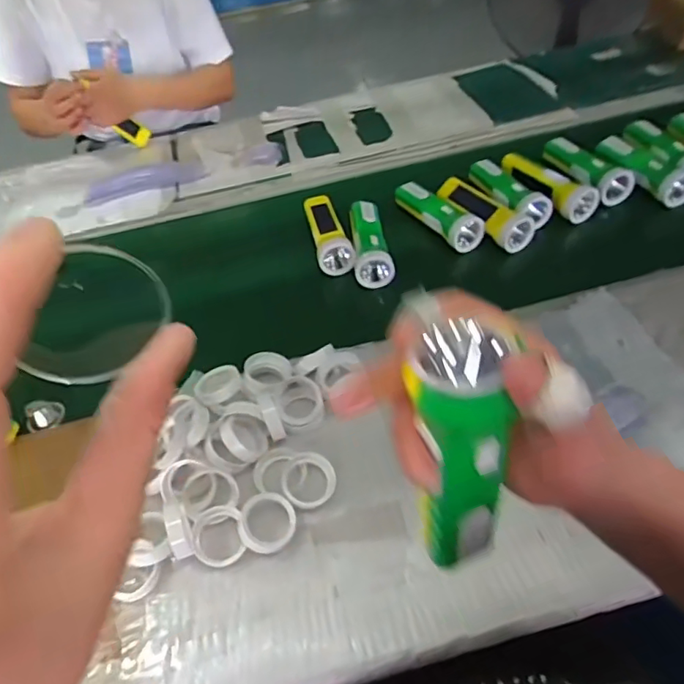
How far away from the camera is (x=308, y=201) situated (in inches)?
33.31

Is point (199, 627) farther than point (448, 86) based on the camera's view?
No

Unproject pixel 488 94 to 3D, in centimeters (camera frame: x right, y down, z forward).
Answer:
(32.4, -54.7, 116.9)

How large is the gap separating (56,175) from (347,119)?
1.957 ft

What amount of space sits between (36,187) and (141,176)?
0.710 feet

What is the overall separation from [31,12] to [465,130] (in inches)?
34.44

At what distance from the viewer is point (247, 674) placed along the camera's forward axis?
0.43 meters

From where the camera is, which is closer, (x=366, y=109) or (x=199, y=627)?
(x=199, y=627)

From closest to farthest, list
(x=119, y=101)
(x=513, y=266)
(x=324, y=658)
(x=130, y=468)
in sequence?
(x=130, y=468) < (x=324, y=658) < (x=513, y=266) < (x=119, y=101)

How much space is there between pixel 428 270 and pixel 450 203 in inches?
4.16

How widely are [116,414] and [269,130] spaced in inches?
41.04

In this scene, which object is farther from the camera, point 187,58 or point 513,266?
point 187,58

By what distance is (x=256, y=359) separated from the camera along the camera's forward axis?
618 millimetres

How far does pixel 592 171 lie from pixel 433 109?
39.4cm

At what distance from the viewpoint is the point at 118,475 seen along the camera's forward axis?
0.477 feet

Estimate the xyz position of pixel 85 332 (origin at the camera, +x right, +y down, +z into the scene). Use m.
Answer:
(-0.413, -0.016, 0.853)

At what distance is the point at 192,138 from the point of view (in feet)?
3.62

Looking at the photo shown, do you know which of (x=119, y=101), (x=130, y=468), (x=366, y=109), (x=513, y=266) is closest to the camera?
(x=130, y=468)

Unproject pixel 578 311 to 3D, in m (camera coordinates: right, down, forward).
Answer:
(0.287, -0.037, 0.644)

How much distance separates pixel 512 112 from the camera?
1131 millimetres

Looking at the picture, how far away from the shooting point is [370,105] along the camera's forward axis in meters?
1.13

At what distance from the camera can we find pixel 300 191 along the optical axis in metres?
0.92

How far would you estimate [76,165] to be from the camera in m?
1.08
